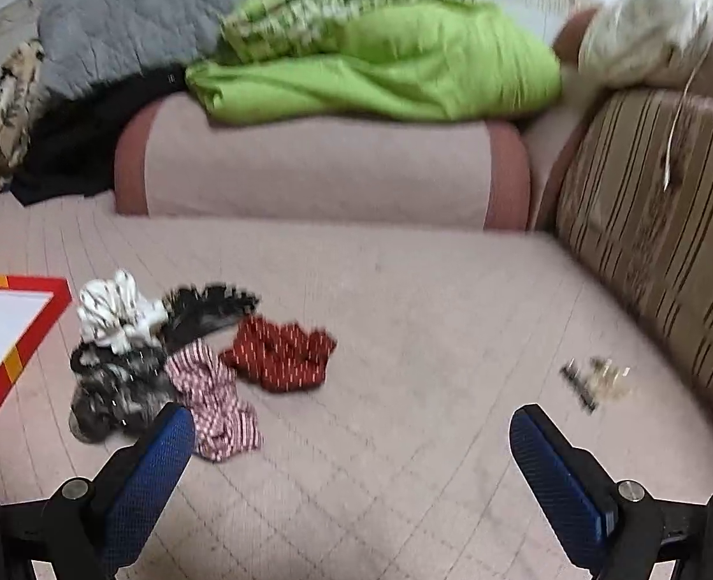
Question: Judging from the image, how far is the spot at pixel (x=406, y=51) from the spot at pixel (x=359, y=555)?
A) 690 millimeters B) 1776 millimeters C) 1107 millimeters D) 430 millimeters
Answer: A

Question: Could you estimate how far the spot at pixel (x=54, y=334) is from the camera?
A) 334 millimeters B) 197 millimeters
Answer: A

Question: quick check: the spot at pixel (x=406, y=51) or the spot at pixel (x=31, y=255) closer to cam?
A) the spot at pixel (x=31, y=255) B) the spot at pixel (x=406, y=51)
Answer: A

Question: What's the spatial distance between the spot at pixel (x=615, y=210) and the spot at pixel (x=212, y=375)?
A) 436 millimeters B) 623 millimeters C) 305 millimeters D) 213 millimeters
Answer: B

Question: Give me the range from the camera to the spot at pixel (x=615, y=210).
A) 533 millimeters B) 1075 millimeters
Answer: A

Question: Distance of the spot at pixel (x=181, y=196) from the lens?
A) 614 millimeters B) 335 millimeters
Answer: A

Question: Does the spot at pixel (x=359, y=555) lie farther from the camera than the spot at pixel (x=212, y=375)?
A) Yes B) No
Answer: B

